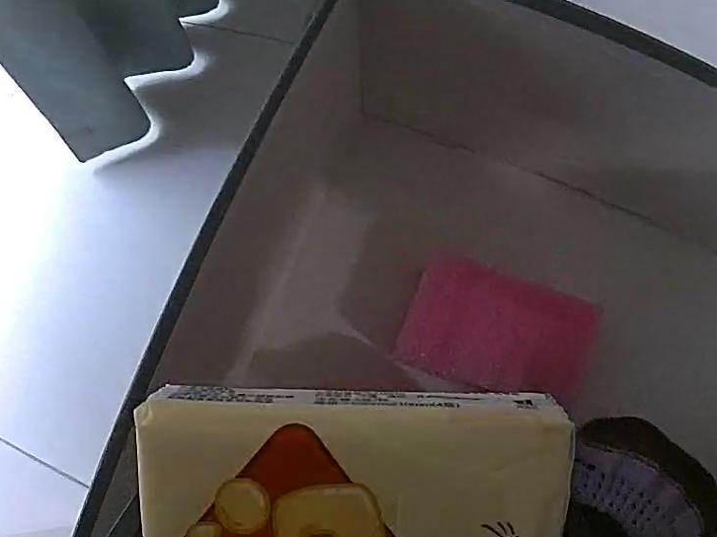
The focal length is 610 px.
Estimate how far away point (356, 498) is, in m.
0.096
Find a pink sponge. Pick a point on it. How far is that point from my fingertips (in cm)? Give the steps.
Where the fingertips would meet: pixel (349, 499), depth ~ 13.1 cm
Pink sponge: pixel (485, 329), depth ~ 21.0 cm
Forward = object depth - fingertip depth = 21.0 - 13.1 = 7.9 cm
Right of the fingertips ~ 4.7 cm
Down from the fingertips ~ -3.9 cm
Total distance = sqrt(forward**2 + right**2 + down**2) = sqrt(7.9**2 + 4.7**2 + (-3.9)**2) = 10.0 cm
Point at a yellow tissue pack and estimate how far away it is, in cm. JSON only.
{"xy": [321, 533], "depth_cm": 9.6}
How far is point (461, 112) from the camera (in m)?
0.222
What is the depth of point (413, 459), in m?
0.096
